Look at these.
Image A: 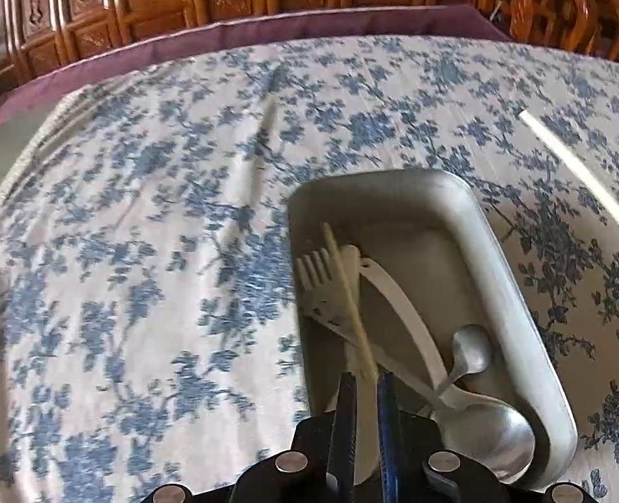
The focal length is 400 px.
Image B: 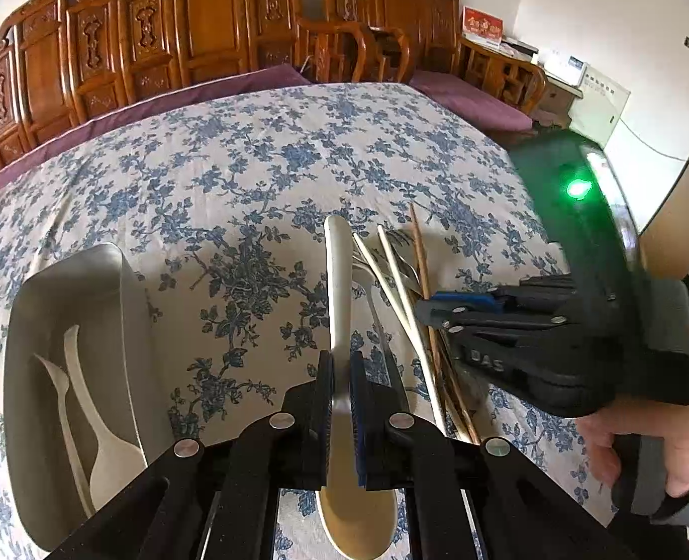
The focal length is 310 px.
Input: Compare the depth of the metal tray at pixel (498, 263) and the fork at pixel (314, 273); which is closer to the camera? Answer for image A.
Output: metal tray
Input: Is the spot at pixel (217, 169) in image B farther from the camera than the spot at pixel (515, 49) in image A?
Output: nope
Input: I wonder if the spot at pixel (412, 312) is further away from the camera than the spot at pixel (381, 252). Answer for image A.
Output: nope
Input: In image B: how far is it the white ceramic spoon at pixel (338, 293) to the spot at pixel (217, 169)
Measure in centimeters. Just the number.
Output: 29.4
